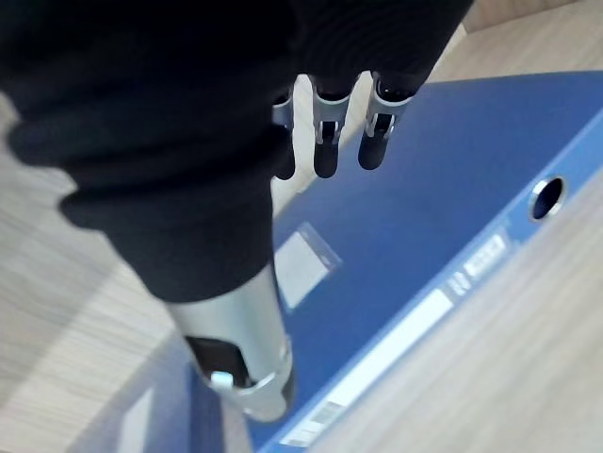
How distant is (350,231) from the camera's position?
9.32 inches

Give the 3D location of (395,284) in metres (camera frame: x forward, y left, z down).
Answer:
(0.176, -0.063, 0.029)

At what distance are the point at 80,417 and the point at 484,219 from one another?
51.5 centimetres

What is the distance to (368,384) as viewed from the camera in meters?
0.171

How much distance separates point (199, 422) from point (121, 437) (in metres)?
0.120

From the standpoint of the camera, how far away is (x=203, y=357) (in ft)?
0.232

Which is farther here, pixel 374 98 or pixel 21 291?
pixel 21 291

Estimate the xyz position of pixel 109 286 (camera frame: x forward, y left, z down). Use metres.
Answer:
(0.341, 0.217, 0.058)

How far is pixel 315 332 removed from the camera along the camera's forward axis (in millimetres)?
198

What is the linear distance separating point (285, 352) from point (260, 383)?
0.010m

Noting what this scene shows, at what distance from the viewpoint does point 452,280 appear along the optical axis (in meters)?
0.161

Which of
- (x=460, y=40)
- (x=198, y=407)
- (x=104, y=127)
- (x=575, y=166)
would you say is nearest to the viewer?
(x=104, y=127)

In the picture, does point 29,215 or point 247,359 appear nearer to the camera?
point 247,359

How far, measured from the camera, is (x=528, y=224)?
6.18 inches

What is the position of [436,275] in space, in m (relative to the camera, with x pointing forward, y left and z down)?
(0.159, -0.080, 0.021)

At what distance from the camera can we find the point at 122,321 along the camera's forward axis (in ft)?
1.174

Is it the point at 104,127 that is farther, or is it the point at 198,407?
the point at 198,407

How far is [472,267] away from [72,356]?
1.441ft

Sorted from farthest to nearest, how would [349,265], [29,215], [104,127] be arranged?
[29,215] → [349,265] → [104,127]

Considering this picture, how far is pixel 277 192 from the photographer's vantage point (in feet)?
1.181

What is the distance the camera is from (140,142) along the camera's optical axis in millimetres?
46

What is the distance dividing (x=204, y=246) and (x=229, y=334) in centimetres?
2.4

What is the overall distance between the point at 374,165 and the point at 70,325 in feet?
1.273
